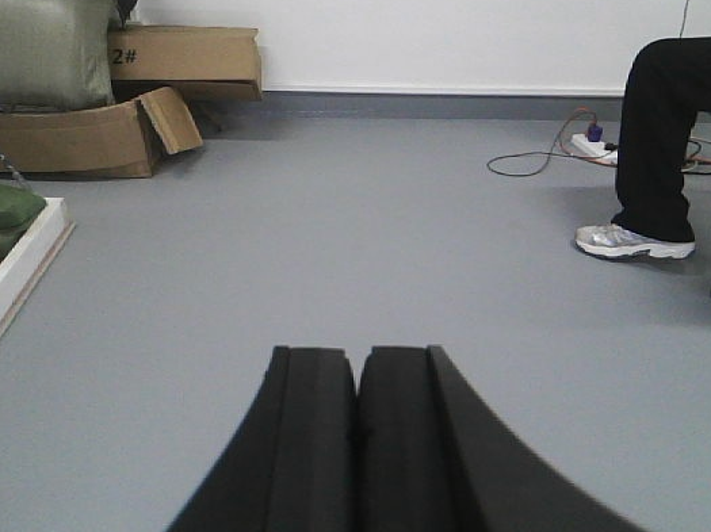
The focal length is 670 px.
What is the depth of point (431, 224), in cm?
200.7
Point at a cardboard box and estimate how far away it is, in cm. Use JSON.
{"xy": [205, 62], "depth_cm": 230.7}
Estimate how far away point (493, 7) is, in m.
2.497
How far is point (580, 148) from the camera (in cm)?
248.8
